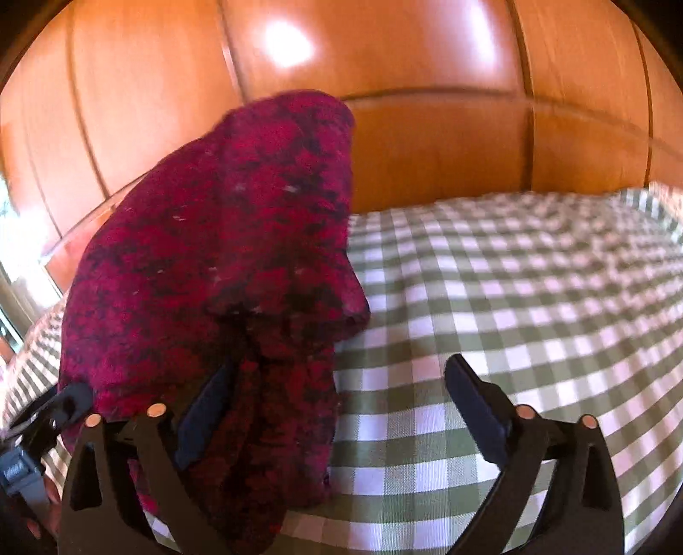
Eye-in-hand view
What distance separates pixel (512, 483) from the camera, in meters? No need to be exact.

0.04

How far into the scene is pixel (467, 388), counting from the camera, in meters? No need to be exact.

0.09

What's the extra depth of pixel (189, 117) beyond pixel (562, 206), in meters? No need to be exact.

0.07

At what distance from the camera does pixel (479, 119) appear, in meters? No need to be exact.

0.28

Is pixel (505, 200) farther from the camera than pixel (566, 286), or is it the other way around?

pixel (505, 200)

